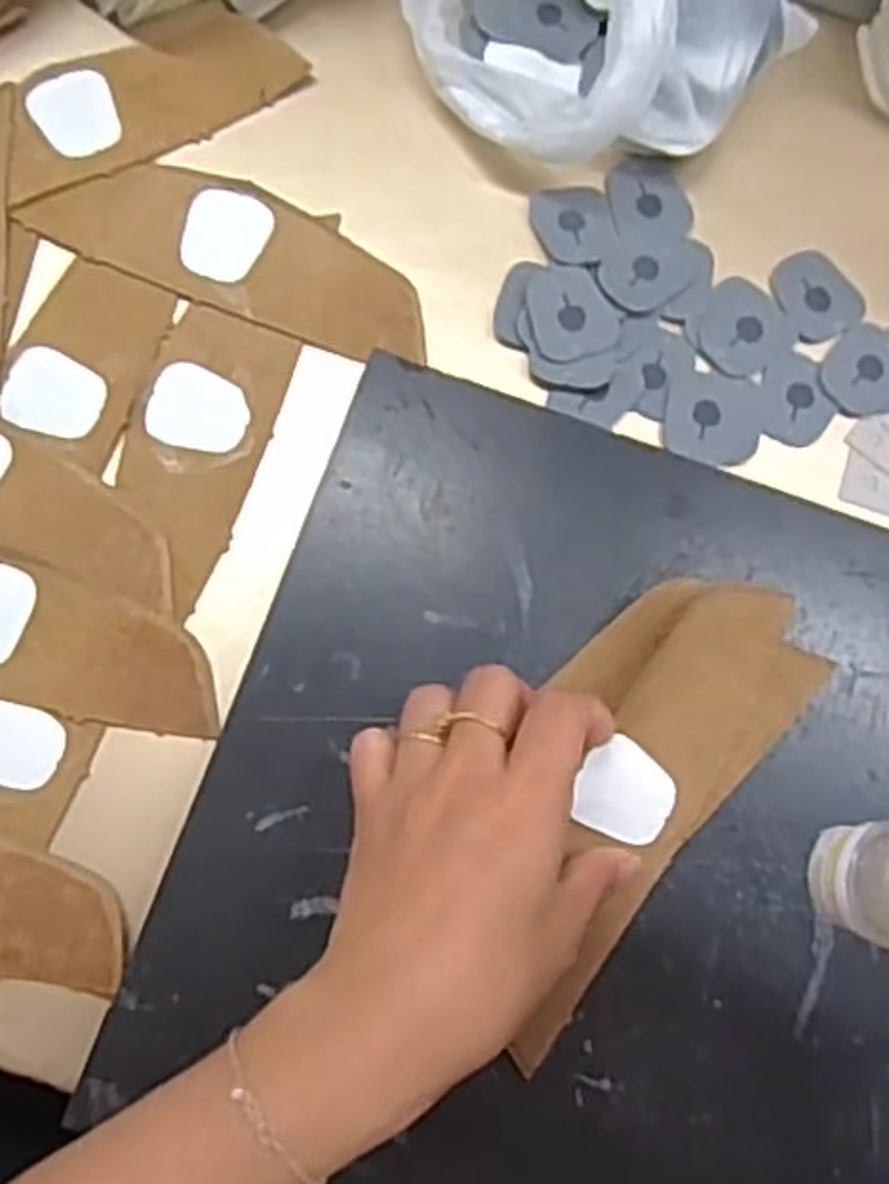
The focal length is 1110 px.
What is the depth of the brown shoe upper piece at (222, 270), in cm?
45.3
